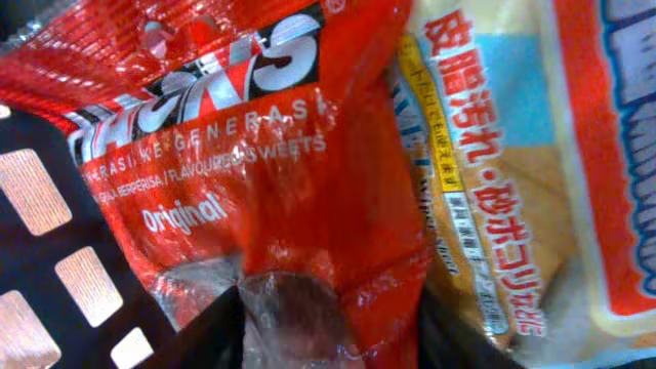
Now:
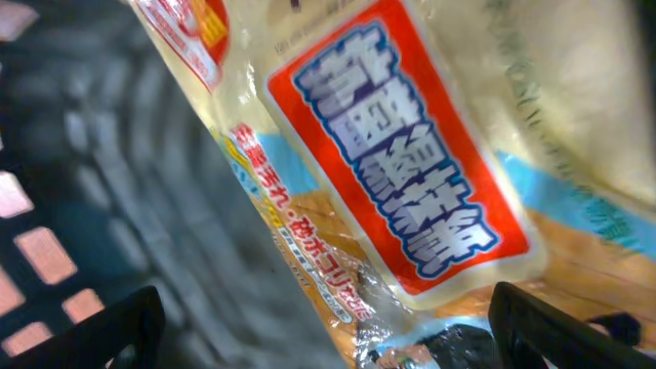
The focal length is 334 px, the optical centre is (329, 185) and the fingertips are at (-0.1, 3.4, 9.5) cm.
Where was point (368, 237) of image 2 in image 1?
[594, 228]
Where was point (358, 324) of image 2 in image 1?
[513, 338]
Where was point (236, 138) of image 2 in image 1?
[429, 40]
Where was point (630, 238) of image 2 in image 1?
out of view
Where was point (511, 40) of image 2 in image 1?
out of view
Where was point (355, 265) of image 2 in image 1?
[554, 266]
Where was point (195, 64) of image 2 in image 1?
out of view
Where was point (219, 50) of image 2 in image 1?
out of view
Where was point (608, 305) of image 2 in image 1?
out of view
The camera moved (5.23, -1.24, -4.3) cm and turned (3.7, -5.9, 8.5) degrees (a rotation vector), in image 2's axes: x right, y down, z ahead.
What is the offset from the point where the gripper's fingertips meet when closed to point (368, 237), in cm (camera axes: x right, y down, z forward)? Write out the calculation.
Match in image 1: (594, 228)
Lens distortion: small
Corrected for the turn = (594, 228) rotated by (-3.7, 5.9, -8.5) degrees = (663, 209)
Shift in x = 663 - 368 = 295 px
Pixels from centre = 663 - 329 = 334 px
Depth = (focal length * move right - pixels from centre * move ahead) / shift = (334 * 5.23 - 334 * (-4.3)) / 295 = (1746.82 - (-1436.2)) / 295 = 3183.02 / 295 = 10.8 cm
Right of the camera = (x - centre x) * depth / focal length = (368 - 329) * 10.8 / 334 = 1.3 cm
Down from the camera = (y - centre y) * depth / focal length = (237 - 185) * 10.8 / 334 = 1.7 cm
Offset = (right, down, depth) - fingertips = (1.3, 1.7, 10.8) - (-0.1, 3.4, 9.5) = (1.4, -1.7, 1.3) cm
Between the fingers? no
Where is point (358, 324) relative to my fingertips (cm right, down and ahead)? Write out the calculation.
Match in image 1: (513, 338)
Lens distortion: small
Corrected for the turn = (513, 338) rotated by (-3.7, 5.9, -8.5) degrees = (593, 342)
Shift in x = 593 - 358 = 235 px
Pixels from centre = 593 - 329 = 264 px
Depth = (focal length * move right - pixels from centre * move ahead) / shift = (334 * 5.23 - 264 * (-4.3)) / 235 = (1746.82 - (-1135.2)) / 235 = 2882.02 / 235 = 12.3 cm
Right of the camera = (x - centre x) * depth / focal length = (358 - 329) * 12.3 / 334 = 1.1 cm
Down from the camera = (y - centre y) * depth / focal length = (324 - 185) * 12.3 / 334 = 5.1 cm
Offset = (right, down, depth) - fingertips = (1.1, 5.1, 12.3) - (-0.1, 3.4, 9.5) = (1.2, 1.7, 2.8) cm
Between the fingers? no
